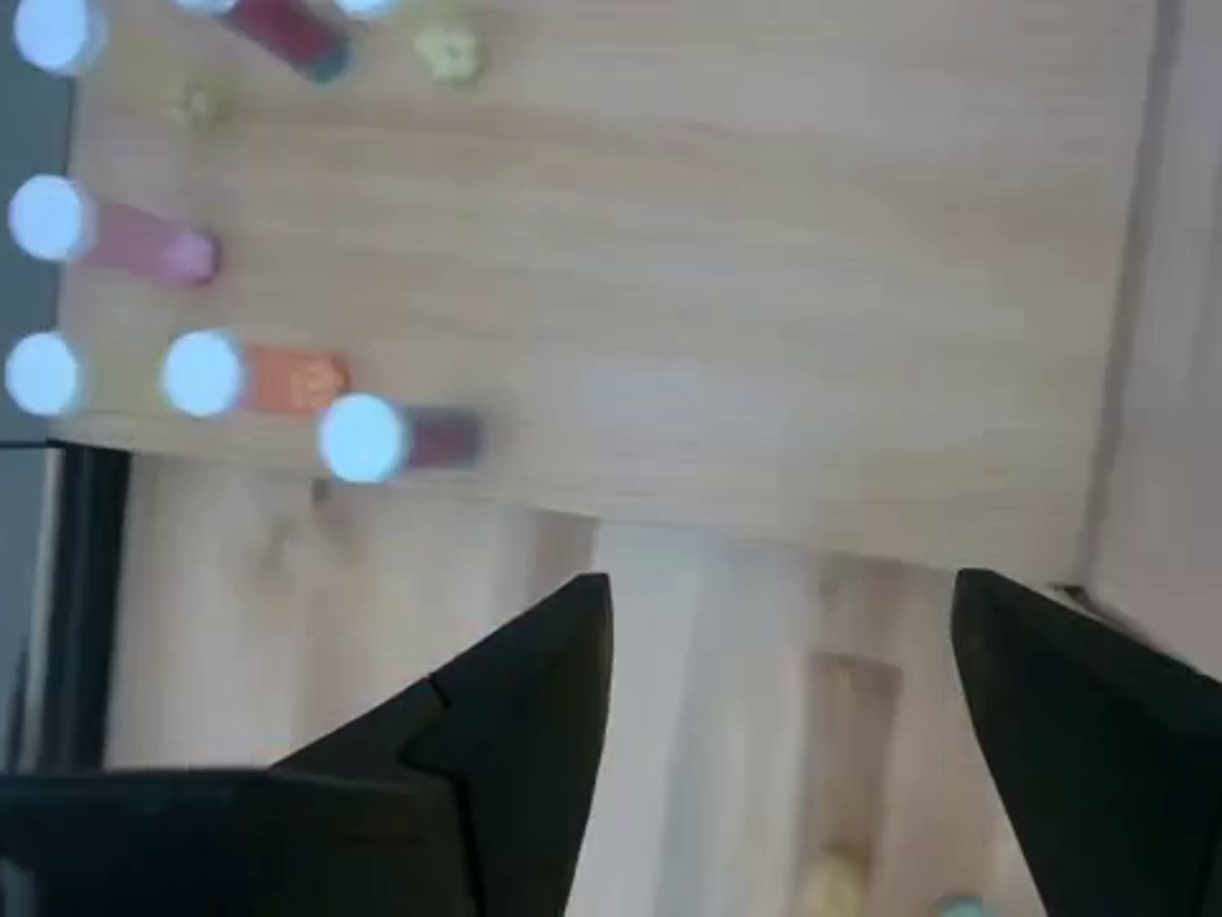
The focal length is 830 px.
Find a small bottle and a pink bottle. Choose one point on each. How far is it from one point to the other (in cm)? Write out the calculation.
Small bottle: at (225, 378), depth ≈ 25.1 cm
Pink bottle: at (72, 227), depth ≈ 25.8 cm
Offset in the image plane ≈ 7.2 cm
Depth offset = 25.8 − 25.1 = 0.7 cm
Total distance = √(offset in the image plane² + depth offset²) = √(7.2² + 0.7²) = 7.2 cm
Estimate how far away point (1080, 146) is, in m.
0.27
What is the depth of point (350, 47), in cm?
30.9
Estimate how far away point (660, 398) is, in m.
0.29
